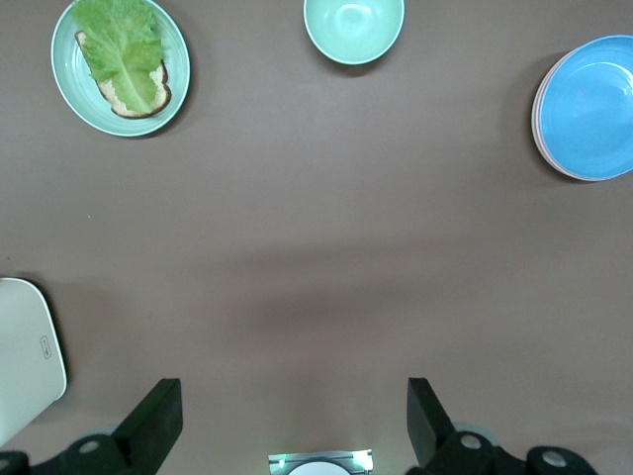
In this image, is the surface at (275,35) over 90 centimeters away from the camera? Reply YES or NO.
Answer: NO
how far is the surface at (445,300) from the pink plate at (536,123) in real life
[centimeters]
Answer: The 3D distance between the pink plate at (536,123) and the surface at (445,300) comes to 30.8 centimeters.
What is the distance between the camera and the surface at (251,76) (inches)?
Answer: In camera coordinates, the surface at (251,76) has a depth of 22.7 inches.
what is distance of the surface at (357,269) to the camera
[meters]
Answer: Along the camera's viewing axis, the surface at (357,269) is 0.638 meters out.
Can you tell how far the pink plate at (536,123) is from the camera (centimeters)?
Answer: From the lens, the pink plate at (536,123) is about 56.6 centimeters away.
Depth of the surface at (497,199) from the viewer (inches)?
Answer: The estimated depth of the surface at (497,199) from the camera is 24.1 inches.
